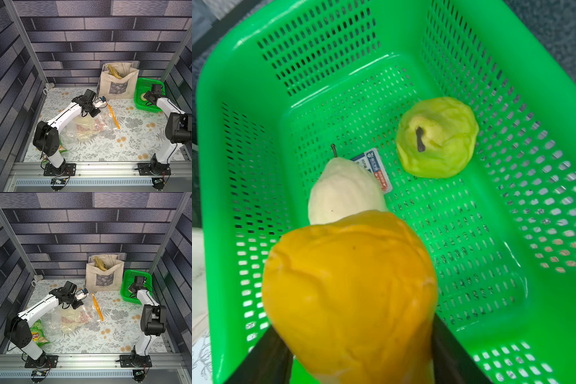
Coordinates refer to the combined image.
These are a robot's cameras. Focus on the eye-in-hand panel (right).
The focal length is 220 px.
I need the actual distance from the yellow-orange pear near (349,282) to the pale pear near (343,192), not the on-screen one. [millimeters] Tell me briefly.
Between the yellow-orange pear near (349,282) and the pale pear near (343,192), the distance is 118 millimeters.

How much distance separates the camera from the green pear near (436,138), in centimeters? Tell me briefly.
The green pear near (436,138) lies at roughly 15.5 centimeters from the camera.

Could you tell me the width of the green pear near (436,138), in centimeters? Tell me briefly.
To grasp the green pear near (436,138), the gripper must open about 6.6 centimeters.

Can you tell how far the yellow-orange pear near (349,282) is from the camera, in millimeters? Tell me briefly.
The camera is separated from the yellow-orange pear near (349,282) by 66 millimeters.

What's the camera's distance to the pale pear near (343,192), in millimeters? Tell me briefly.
The distance between the lens and the pale pear near (343,192) is 181 millimeters.

